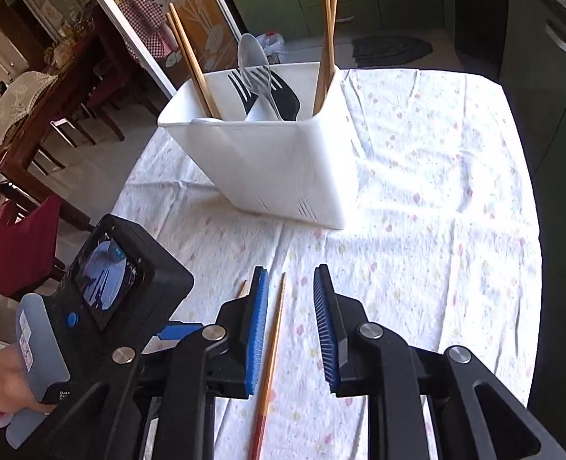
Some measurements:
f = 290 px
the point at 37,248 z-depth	104.8 cm
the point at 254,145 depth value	19.5 cm
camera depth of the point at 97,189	181.0 cm
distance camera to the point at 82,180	196.3 cm
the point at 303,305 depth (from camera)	27.5 cm
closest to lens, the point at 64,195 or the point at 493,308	the point at 493,308
